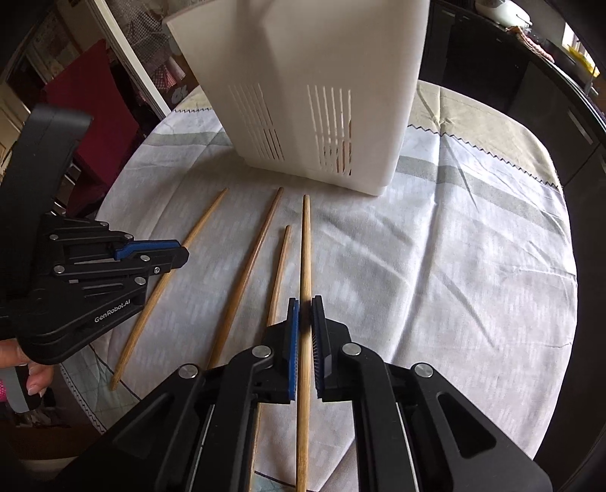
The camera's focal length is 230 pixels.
Operator: For this image, is the point at <408, 224> less than 0.38 m away from the camera? Return a boolean.
Robot: True
Operator: Could you figure out which of the point at <355, 73> and the point at <146, 221> is farther away?
Robot: point at <146, 221>
Operator: Distance, the point at <408, 224> to the point at <432, 146>, in metres? Leave out the unit.
Robot: 0.100
Operator: Please estimate how far the point at <355, 73> lies from the point at <443, 294>. Use metres. Leave out the unit.
Robot: 0.148
Operator: If you measured straight from the point at <146, 221> to the point at <394, 220> with a ruler, what would you get, in metres? Leave out the unit.
Robot: 0.240
Operator: how far away is the point at <432, 146> from the camera in this shot
Use metres. Leave out the unit.
Robot: 0.188
